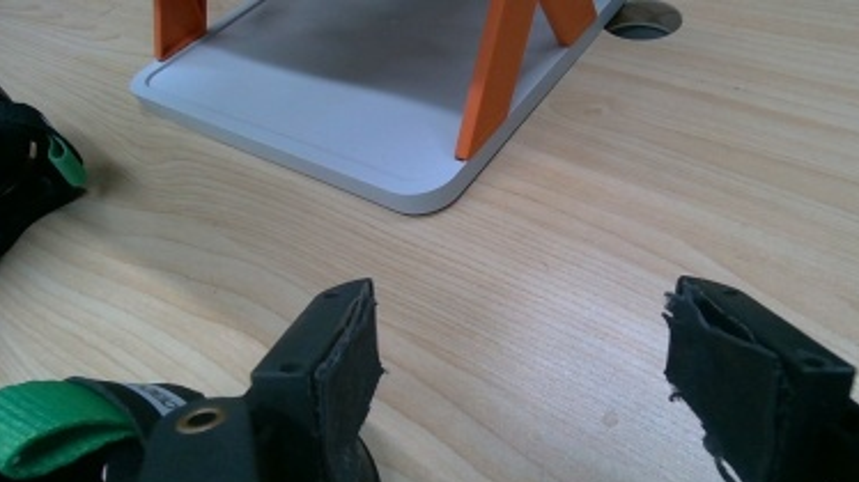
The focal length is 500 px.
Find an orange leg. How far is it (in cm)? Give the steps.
Position in the image: (168, 28)
Edge pixels: (155, 29), (205, 29)
Apparent span = 205 - 155 = 50 px
Actual span ≈ 3.1 cm
Distance from the camera = focal length * actual span / apparent span = 500 * 3.1 / 50 = 31.0 cm
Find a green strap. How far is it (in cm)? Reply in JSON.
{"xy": [58, 421], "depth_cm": 8.3}
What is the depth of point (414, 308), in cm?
20.0
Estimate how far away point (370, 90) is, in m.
0.274
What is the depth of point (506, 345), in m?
0.187
